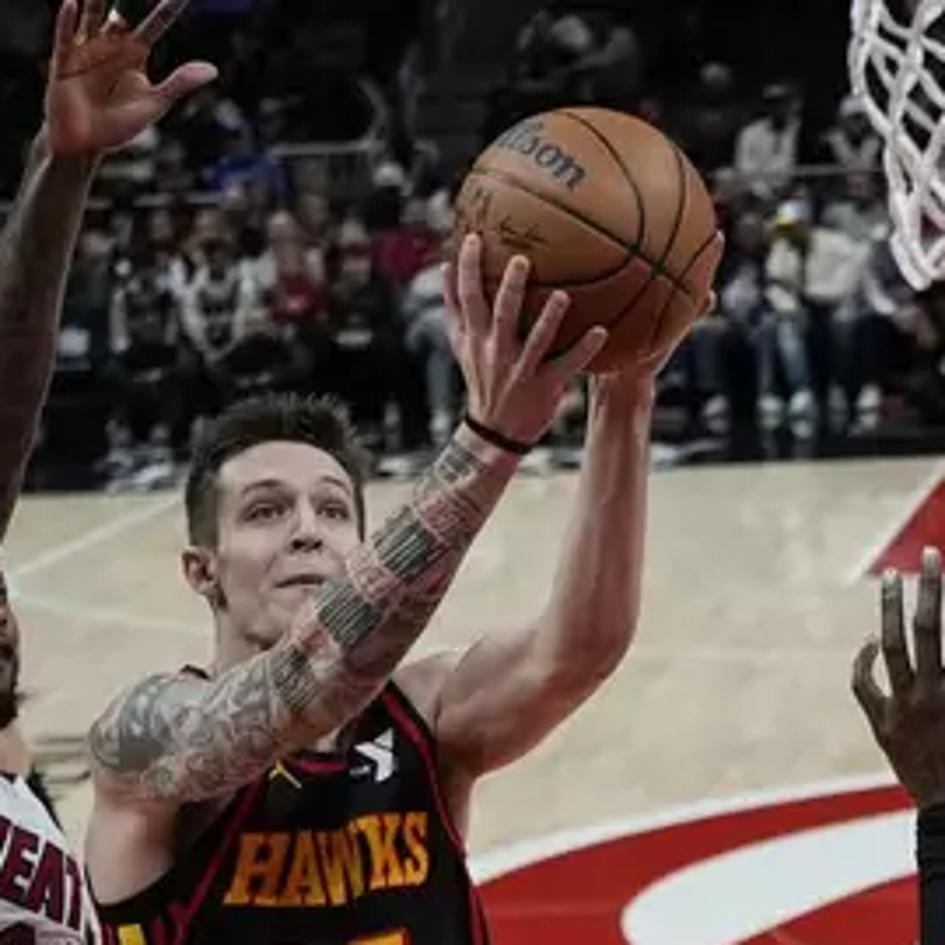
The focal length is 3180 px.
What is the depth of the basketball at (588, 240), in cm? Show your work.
Endpoints: (492, 141), (702, 312)
Physical size ~ 30.3 cm
Size in pixels = sqrt((702 - 492)**2 + (312 - 141)**2) = 271 px
Distance from the camera = focal length * physical size / size in pixels = 3180 * 30.3 / 271 = 355.5 cm
